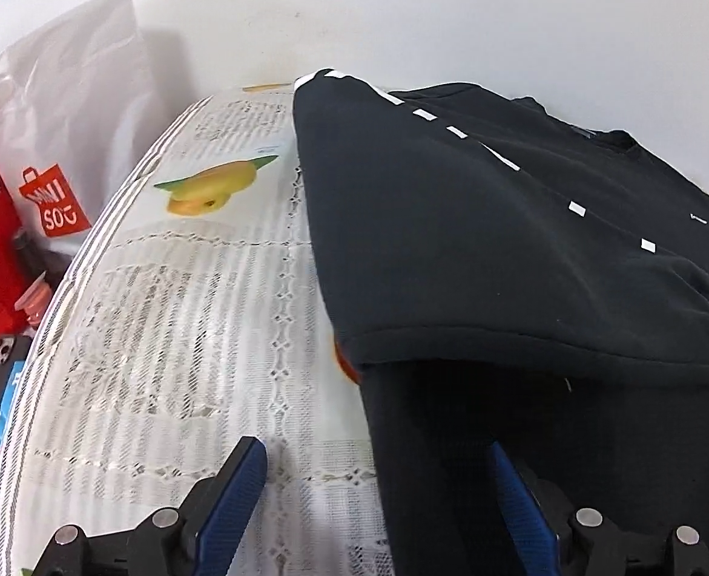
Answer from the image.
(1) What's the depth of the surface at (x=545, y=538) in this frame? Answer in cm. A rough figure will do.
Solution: 6
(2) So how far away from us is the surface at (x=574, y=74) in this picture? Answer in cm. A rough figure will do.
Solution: 37
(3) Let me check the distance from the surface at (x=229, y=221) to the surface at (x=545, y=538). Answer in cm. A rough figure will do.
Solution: 20
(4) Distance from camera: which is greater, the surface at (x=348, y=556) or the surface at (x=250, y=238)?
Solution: surface at (x=250, y=238)
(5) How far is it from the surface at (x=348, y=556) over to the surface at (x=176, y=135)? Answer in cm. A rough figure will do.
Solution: 33
